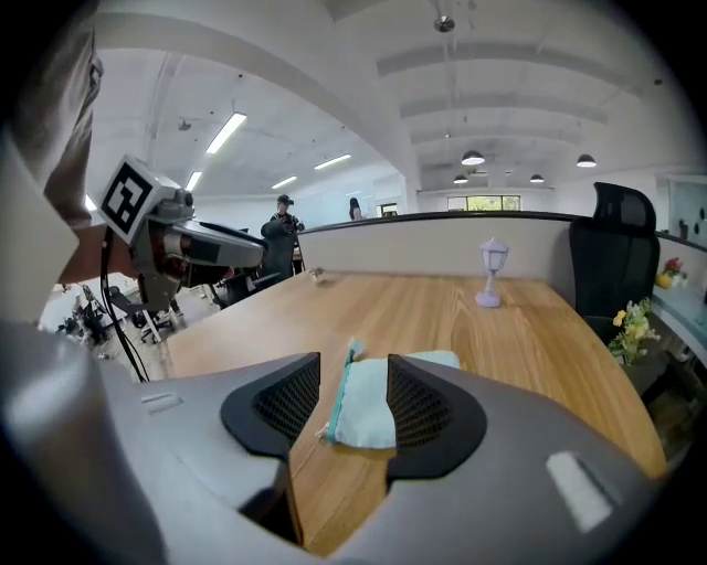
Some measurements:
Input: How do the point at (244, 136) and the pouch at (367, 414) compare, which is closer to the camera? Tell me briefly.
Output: the pouch at (367, 414)
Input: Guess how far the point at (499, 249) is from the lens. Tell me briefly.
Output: Looks like 0.33 m.
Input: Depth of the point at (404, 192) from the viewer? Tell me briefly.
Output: I'd estimate 4.51 m.
